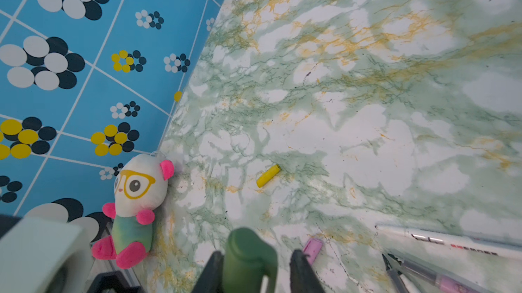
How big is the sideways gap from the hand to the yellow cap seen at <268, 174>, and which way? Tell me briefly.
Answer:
From here, 1.0 inches to the right.
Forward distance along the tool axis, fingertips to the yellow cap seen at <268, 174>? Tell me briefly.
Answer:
Roughly 8.6 inches.
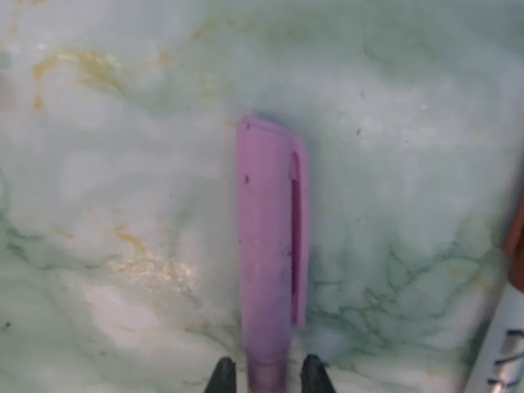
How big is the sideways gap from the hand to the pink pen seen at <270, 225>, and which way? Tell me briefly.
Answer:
From here, 0.1 inches to the right.
